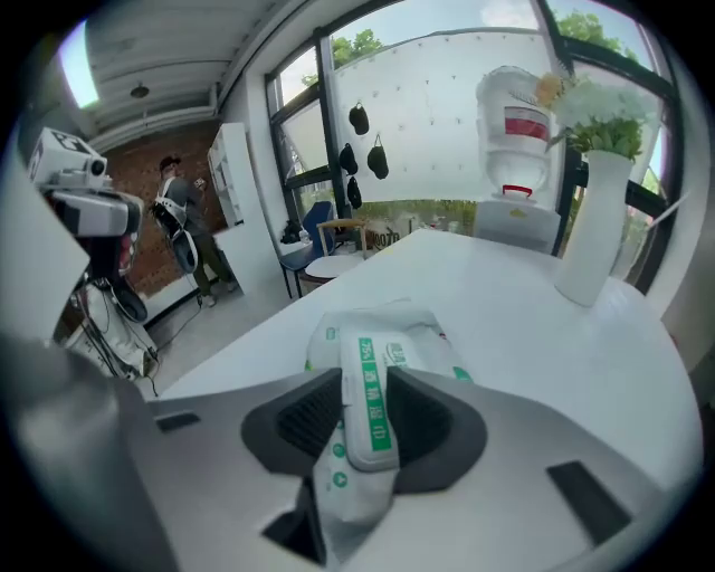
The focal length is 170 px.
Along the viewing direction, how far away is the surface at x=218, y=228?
2.05 m

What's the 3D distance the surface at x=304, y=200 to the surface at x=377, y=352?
2.21 m

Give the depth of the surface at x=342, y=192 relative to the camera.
1.45 m

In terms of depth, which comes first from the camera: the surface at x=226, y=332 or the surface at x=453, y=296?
the surface at x=453, y=296

